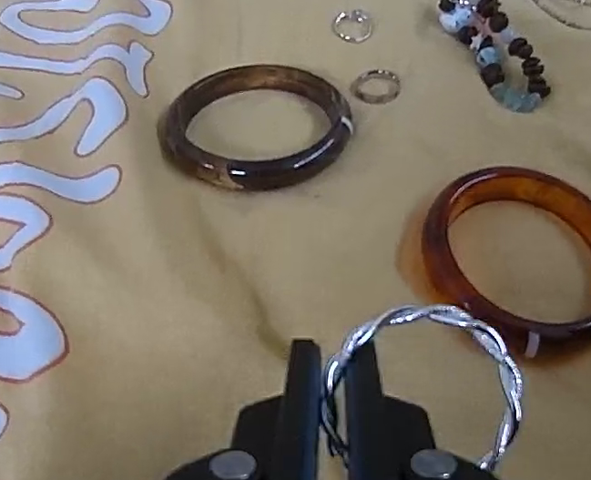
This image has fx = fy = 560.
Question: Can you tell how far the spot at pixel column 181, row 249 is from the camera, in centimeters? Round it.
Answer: 18 cm

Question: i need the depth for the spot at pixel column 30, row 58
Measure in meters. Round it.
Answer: 0.25 m

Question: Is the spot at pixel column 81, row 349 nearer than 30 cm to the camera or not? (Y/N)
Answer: Y

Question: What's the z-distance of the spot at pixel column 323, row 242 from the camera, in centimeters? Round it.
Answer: 19 cm

